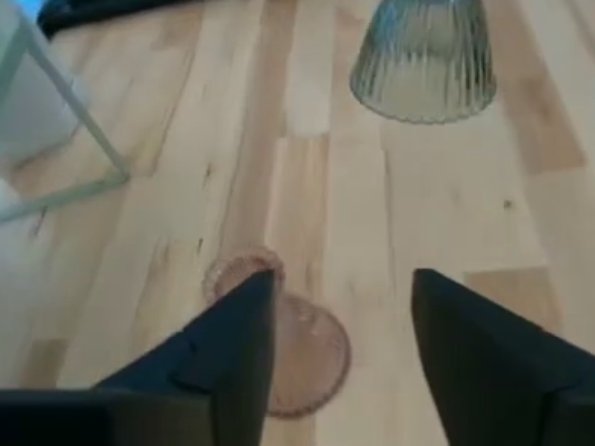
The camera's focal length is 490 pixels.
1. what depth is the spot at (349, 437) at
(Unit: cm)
approx. 26.8 centimeters
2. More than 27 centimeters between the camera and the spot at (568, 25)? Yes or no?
yes
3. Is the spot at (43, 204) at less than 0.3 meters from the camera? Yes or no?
no
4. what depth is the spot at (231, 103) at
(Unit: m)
approx. 0.492 meters
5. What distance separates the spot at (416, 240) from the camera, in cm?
approx. 33.6 centimeters
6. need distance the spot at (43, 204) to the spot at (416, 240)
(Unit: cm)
approx. 34.6 centimeters
